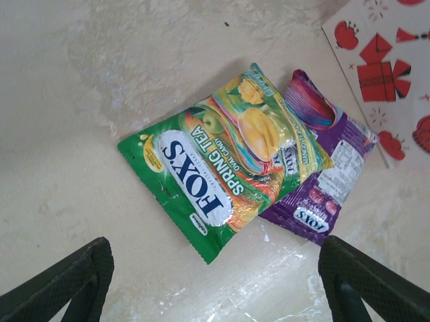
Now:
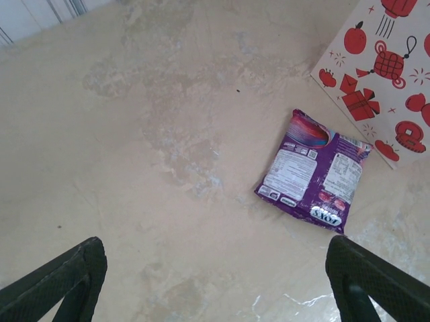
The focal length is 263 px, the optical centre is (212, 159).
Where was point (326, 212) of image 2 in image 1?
[314, 215]
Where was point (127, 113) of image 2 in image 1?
[43, 14]
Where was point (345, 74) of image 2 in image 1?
[377, 35]
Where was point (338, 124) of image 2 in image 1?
[342, 101]
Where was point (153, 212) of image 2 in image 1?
[71, 186]
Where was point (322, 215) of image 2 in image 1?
[308, 218]
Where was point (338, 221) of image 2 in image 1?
[325, 227]
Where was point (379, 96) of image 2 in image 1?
[417, 74]
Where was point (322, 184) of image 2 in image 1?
[317, 178]
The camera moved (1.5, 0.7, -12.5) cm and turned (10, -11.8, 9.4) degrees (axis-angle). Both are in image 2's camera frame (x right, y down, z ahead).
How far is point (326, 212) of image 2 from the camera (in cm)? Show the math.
Same point in image 1: (314, 215)
Lens distortion: small
Without the rotation = (314, 215) rotated by (-10, 11.8, -9.4) degrees = (404, 249)
Disparity in x = 404 - 326 = 78 px
Pixels from centre = 404 - 212 = 192 px
Depth = (focal length · move right - pixels from centre · move ahead) / disparity = (263 · 1.5 - 192 · (-12.5)) / 78 = (394.5 - (-2400)) / 78 = 2794.5 / 78 = 35.8 cm
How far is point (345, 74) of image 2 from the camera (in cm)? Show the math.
Same point in image 1: (377, 35)
Lens distortion: small
Without the rotation = (377, 35) rotated by (-10, 11.8, -9.4) degrees = (424, 42)
Disparity in x = 424 - 345 = 79 px
Pixels from centre = 424 - 212 = 212 px
Depth = (focal length · move right - pixels from centre · move ahead) / disparity = (263 · 1.5 - 212 · (-12.5)) / 79 = (394.5 - (-2650)) / 79 = 3044.5 / 79 = 38.5 cm
